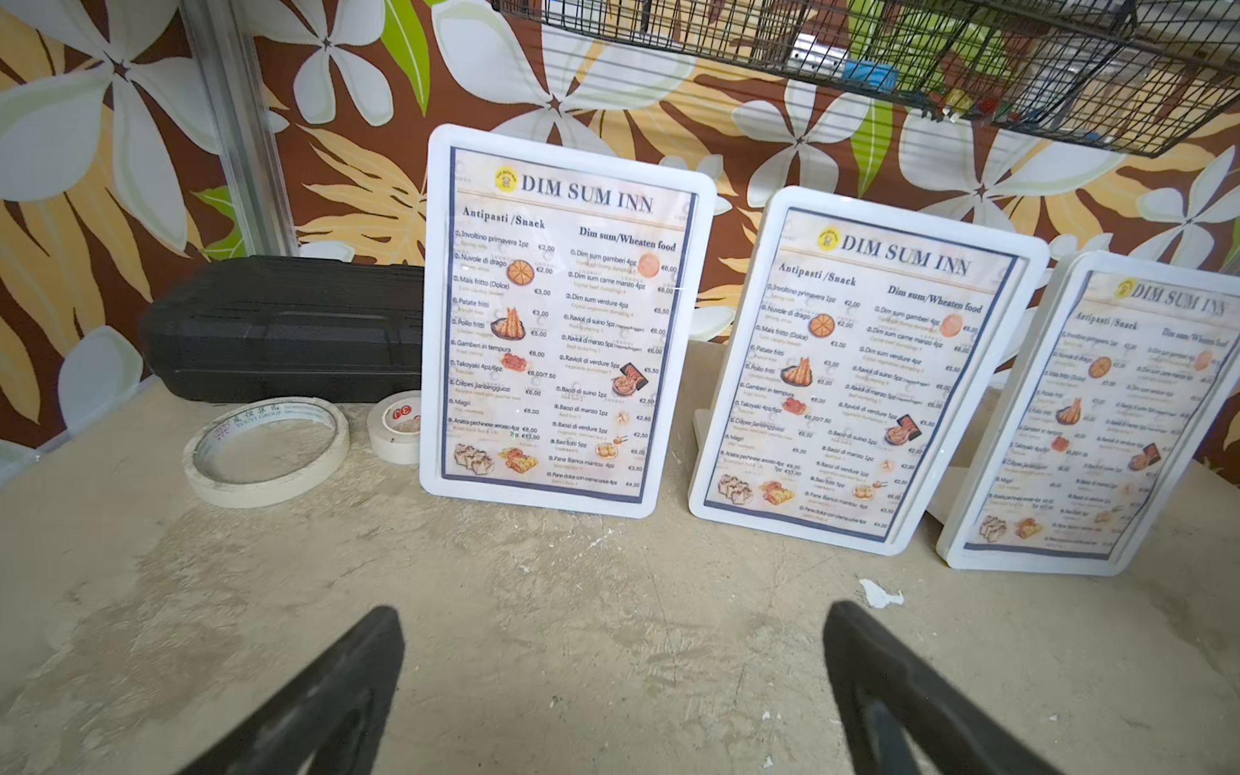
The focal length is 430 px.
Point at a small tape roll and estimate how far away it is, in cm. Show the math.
Pixel: (395, 431)
Edges: (393, 394), (393, 464)
Size in pixels = 464 - 394 = 70 px
Real size ≈ 5.6 cm
Depth = focal length * real size / size in pixels = 430 * 5.6 / 70 = 34.4 cm
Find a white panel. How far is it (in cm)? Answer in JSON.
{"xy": [434, 301], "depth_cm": 26.4}
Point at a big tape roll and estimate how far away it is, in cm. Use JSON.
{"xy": [269, 450], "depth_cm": 31.1}
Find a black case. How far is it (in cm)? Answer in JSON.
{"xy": [282, 327], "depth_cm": 31.9}
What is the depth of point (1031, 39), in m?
0.431
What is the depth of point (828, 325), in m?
0.275
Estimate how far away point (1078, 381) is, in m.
0.291
